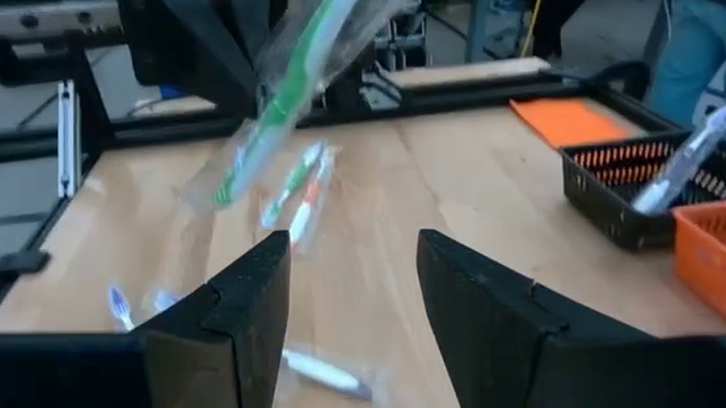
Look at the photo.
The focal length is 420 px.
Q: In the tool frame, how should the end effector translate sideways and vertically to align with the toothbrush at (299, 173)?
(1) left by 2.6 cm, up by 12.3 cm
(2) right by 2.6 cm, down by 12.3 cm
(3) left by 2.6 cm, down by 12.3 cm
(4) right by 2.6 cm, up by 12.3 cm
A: 3
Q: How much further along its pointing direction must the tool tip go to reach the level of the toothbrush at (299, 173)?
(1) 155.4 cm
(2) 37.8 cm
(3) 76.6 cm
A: 2
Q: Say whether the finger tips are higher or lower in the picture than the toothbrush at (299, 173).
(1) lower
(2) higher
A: 1
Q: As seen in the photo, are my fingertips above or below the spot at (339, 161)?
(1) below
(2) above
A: 1
